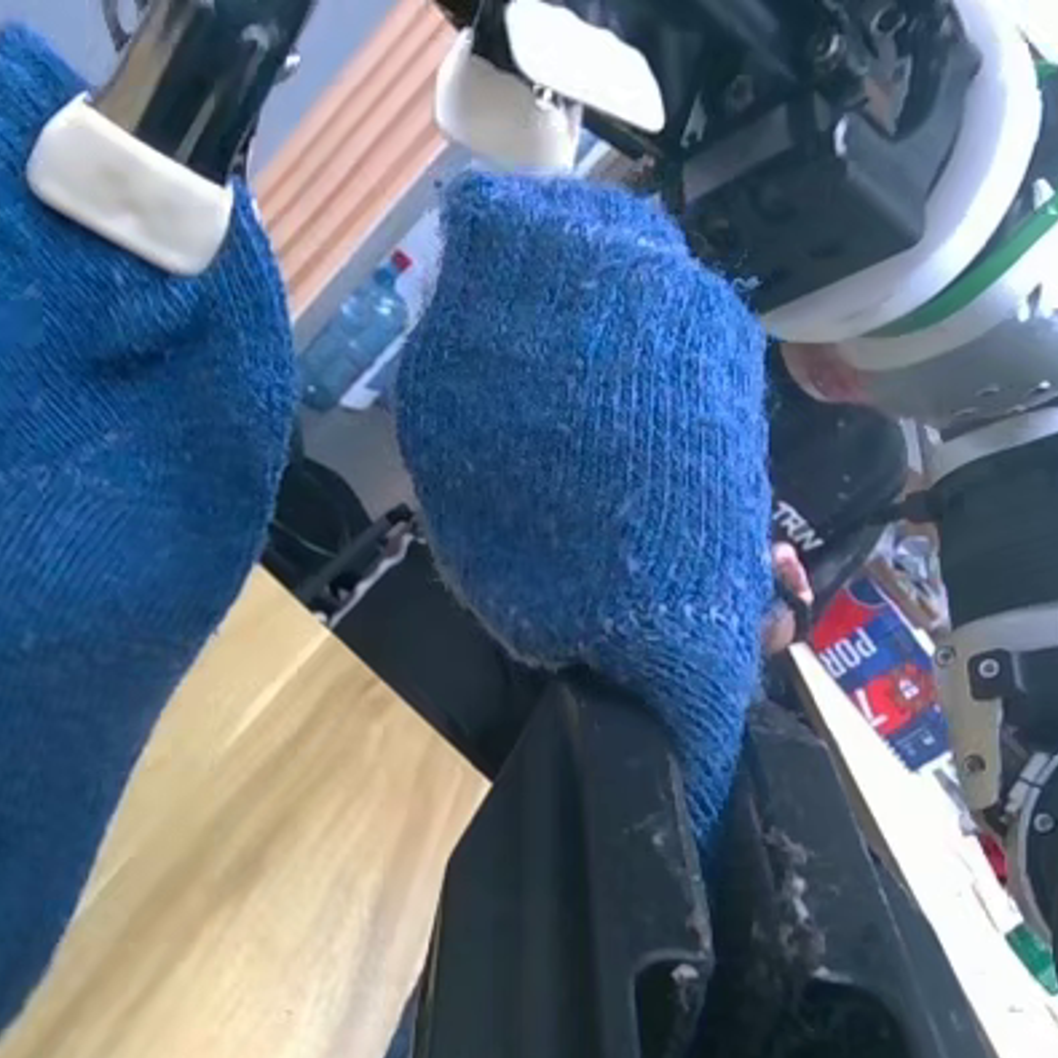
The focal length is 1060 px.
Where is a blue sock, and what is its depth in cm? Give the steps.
Location: (585, 376)
Opposite edges: (424, 511), (770, 511)
Span in the image = 770 − 424 = 346 px
True span ≈ 3.0 cm
Depth = focal length × true span ÷ span in the image = 1060 × 3.0 ÷ 346 = 9.2 cm
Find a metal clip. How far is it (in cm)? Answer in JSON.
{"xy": [137, 159], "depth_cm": 11.0}
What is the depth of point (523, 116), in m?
0.14
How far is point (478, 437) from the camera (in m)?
0.09
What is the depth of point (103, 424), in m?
0.12
